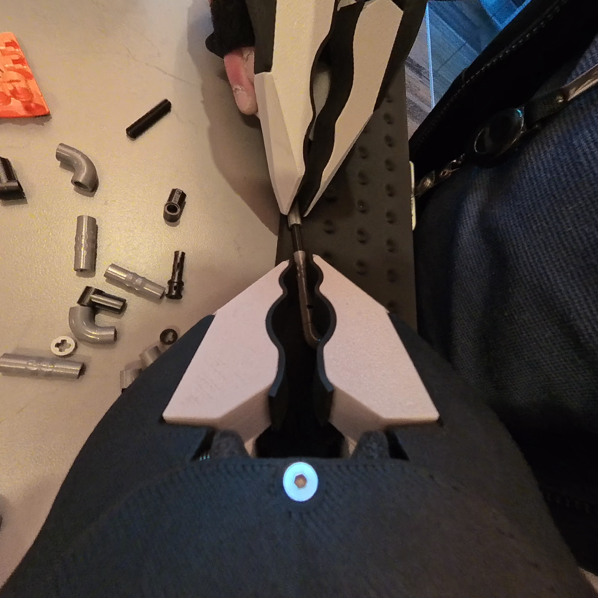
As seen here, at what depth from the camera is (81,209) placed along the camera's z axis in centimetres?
12.6

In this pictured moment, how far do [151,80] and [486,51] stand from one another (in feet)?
0.84

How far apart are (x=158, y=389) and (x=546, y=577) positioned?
79 millimetres

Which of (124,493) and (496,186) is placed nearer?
(124,493)

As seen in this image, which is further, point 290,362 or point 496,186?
point 496,186

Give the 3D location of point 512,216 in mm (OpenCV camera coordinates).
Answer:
(134, -52, 170)

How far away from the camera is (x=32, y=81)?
4.78 inches

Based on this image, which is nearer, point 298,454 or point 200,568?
point 200,568

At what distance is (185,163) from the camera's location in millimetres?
151

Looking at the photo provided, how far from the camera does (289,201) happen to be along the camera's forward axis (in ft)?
0.48

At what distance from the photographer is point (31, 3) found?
0.13 metres

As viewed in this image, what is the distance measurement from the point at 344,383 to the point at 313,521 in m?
0.03

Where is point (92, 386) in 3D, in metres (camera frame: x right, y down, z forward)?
(-0.085, 0.036, 0.117)

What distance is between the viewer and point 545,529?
0.05 m

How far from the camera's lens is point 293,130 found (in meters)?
0.12

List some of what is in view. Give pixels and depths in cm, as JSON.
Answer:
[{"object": "thin black axle", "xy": [296, 237], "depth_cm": 15.5}, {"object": "orange wedge plate", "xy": [5, 76], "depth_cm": 11.5}]

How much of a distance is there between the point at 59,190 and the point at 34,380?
8.1cm

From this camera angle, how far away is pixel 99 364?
120 mm
